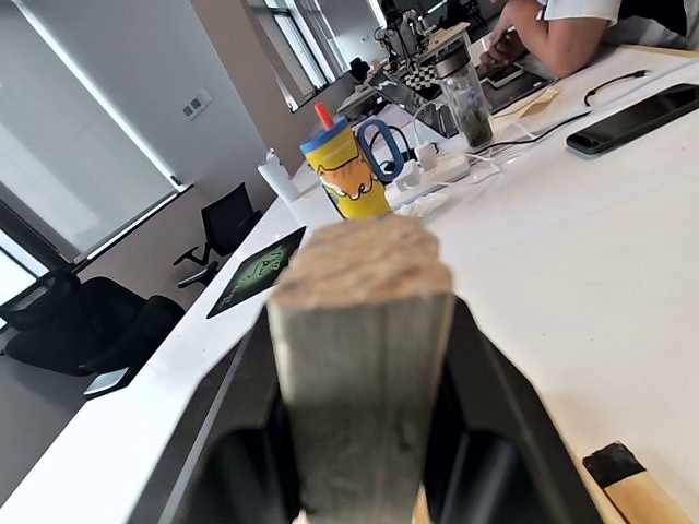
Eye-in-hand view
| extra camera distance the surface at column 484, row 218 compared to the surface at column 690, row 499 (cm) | 30.2 |
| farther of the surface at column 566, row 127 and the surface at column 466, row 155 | surface at column 466, row 155 |
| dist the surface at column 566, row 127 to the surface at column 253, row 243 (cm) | 86.2 |
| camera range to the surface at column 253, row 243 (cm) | 106.6 |
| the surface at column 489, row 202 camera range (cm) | 49.3 |
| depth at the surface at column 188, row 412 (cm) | 6.1 |
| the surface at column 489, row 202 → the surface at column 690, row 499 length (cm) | 39.8 |
